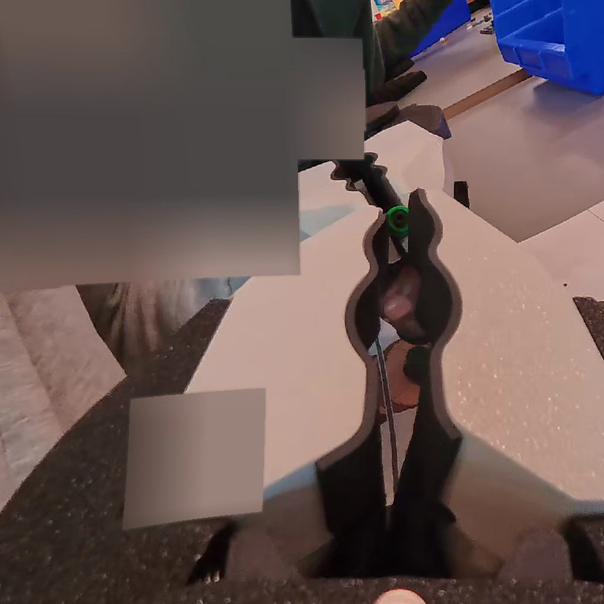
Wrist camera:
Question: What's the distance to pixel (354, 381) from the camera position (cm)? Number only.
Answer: 8.0

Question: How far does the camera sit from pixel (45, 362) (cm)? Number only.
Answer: 26.4

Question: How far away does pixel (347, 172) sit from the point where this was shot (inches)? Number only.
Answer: 8.1

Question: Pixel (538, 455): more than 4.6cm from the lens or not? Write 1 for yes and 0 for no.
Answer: 1

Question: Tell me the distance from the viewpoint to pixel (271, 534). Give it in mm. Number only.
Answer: 68

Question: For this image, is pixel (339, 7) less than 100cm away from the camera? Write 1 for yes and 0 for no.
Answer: 1

